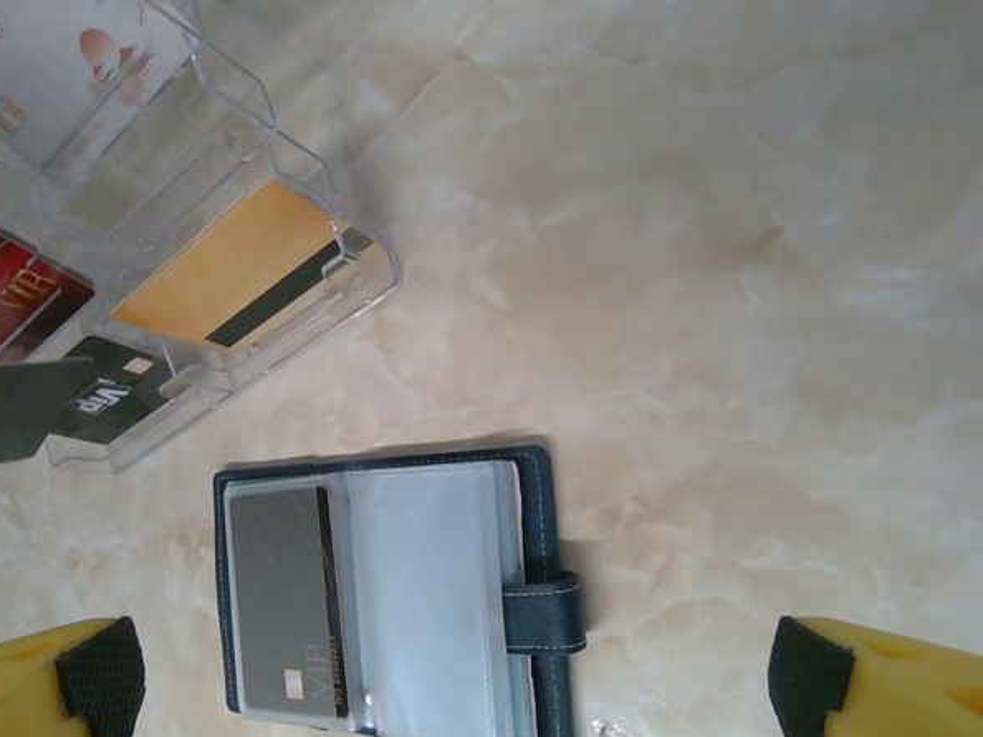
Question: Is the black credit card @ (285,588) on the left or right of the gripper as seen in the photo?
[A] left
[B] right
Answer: [A]

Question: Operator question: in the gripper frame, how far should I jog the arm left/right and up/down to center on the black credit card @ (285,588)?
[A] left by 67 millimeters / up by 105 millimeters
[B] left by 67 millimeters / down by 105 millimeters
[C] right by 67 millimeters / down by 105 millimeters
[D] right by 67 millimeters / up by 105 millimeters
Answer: [B]

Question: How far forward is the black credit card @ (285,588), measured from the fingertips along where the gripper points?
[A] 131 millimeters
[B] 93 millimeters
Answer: [A]

